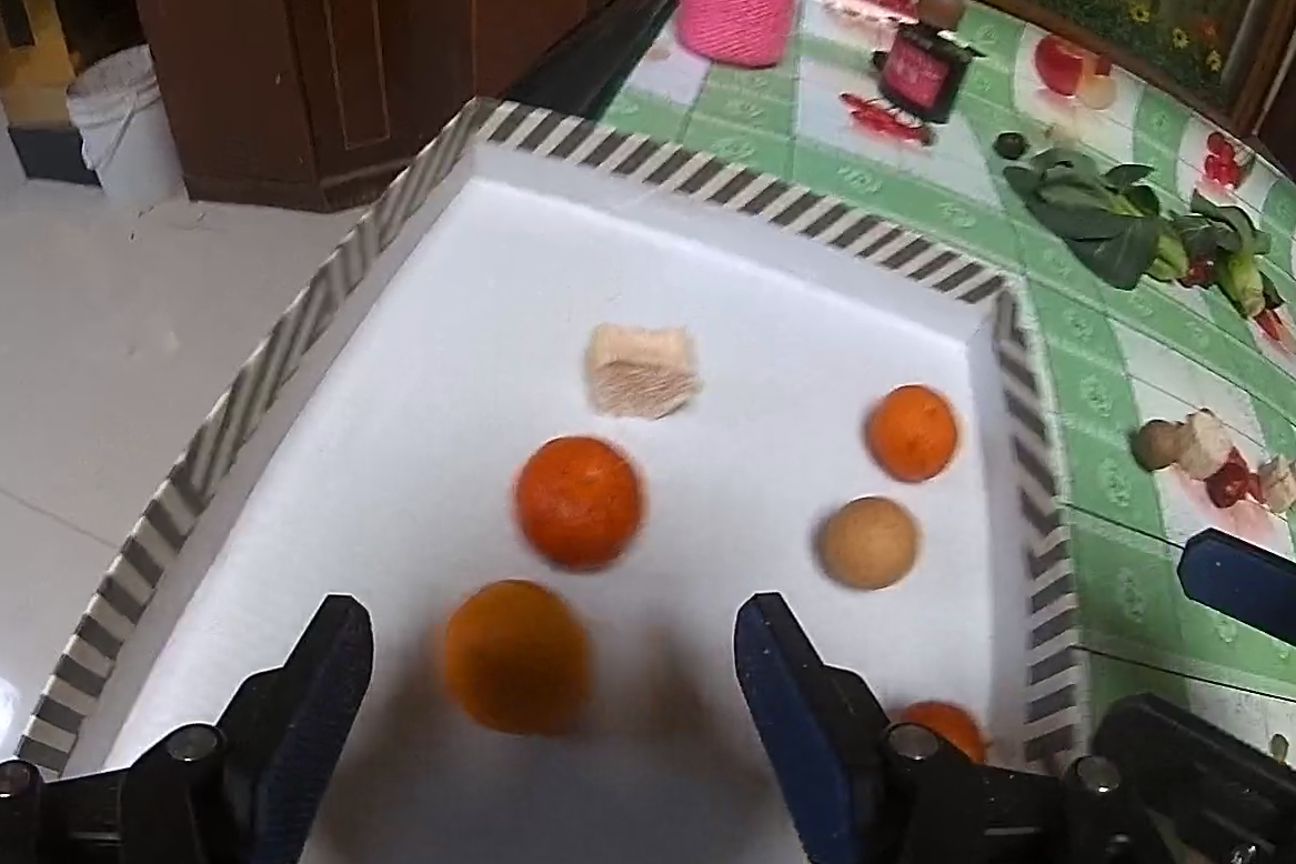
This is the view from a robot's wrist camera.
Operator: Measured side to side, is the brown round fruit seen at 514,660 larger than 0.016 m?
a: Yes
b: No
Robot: a
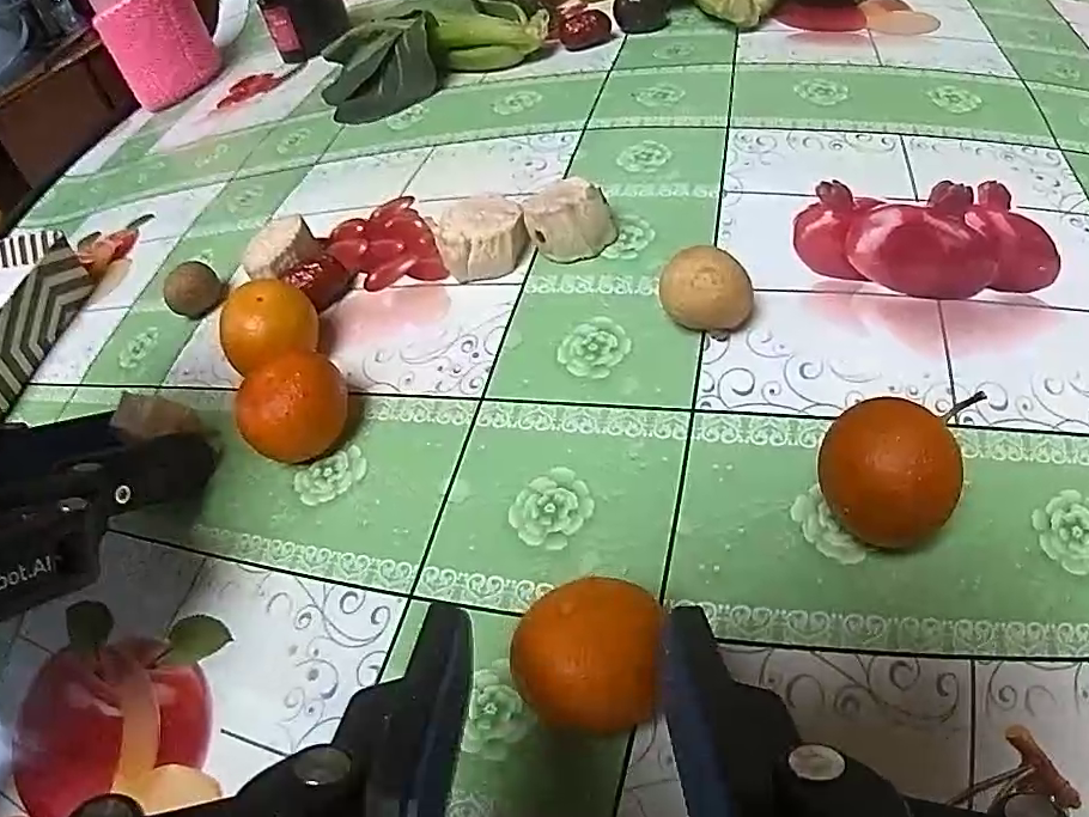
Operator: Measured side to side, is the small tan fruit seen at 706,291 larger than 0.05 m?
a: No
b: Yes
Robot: a
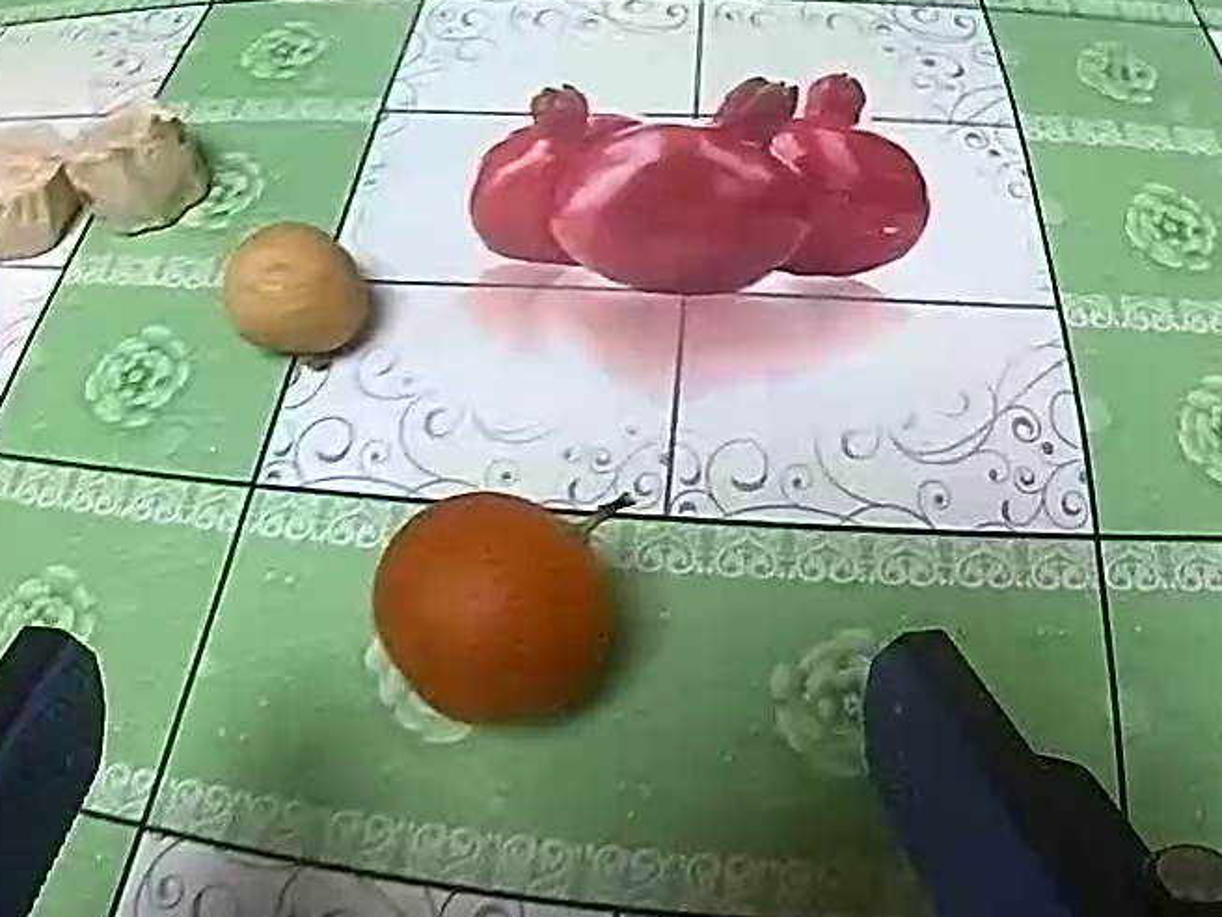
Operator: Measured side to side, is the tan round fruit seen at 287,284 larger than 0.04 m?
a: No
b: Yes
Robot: a
